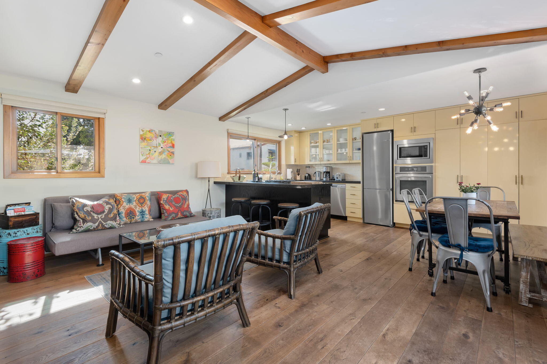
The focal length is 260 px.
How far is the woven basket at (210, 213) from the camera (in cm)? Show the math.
Endpoints: (201, 213), (220, 213)
True size ≈ 37.6 cm
Size in the image = 220 - 201 = 19 px
Depth = focal length * true size / size in the image = 260 * 37.6 / 19 = 514.5 cm
